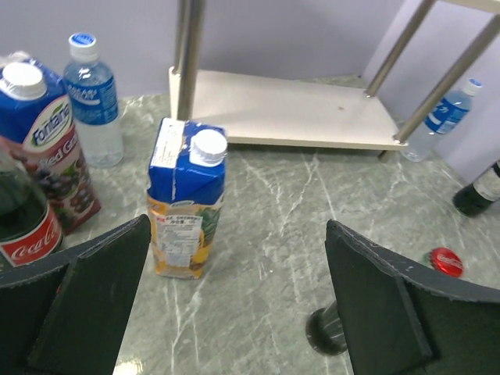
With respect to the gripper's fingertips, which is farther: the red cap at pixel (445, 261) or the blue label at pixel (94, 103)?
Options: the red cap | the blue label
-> the blue label
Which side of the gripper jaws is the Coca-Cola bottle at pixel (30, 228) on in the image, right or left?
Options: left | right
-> left
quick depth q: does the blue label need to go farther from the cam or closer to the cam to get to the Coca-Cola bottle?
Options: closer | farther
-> closer
